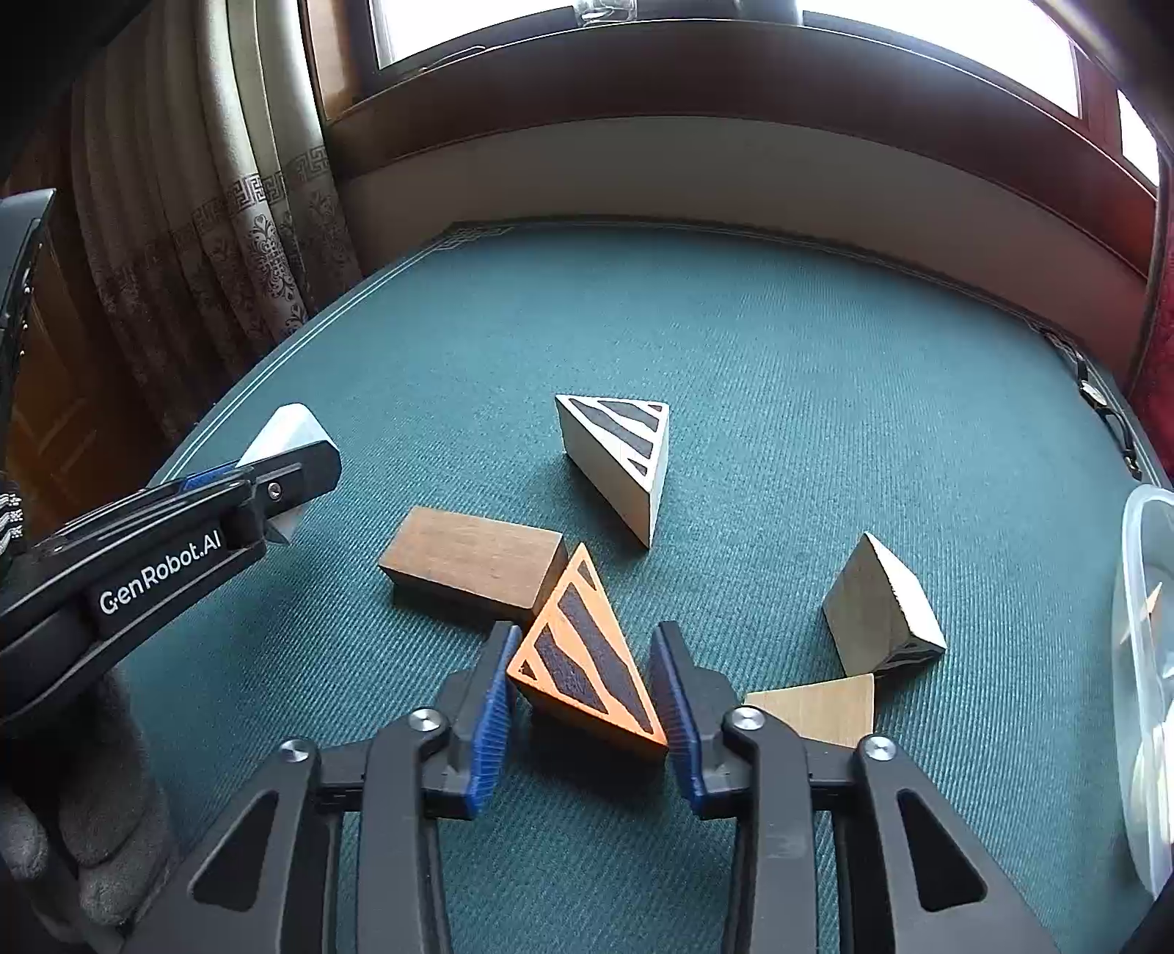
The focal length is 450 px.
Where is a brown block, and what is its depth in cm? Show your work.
Location: (473, 561)
Edges: (460, 609), (484, 518)
Size in pixels = √((484 − 460)² + (609 − 518)²) = 94 px
True size ≈ 3.1 cm
Depth = focal length × true size ÷ size in pixels = 450 × 3.1 ÷ 94 = 14.8 cm
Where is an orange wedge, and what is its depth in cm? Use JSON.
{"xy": [587, 660], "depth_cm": 9.9}
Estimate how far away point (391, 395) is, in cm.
23.6
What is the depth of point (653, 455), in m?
0.138
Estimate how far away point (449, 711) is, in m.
0.081
